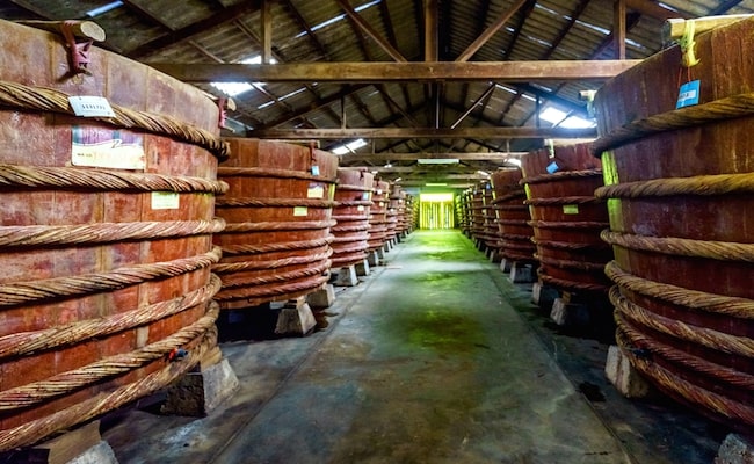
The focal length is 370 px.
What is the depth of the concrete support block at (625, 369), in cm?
228.7
